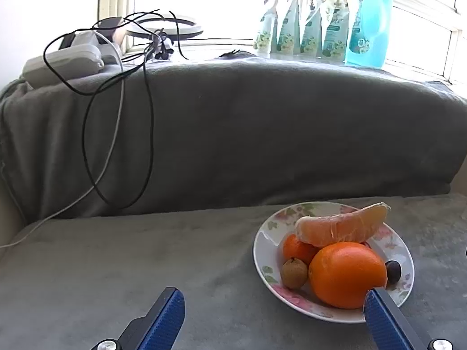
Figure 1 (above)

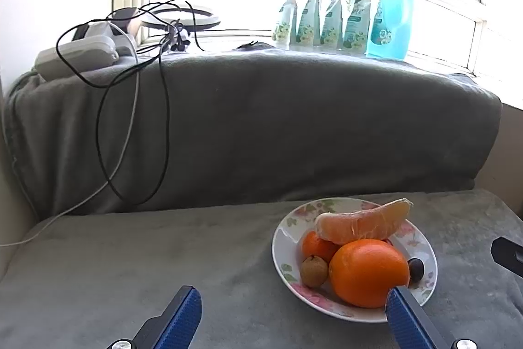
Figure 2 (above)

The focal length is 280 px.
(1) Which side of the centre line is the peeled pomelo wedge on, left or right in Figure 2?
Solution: right
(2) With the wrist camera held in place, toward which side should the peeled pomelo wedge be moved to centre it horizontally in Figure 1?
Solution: left
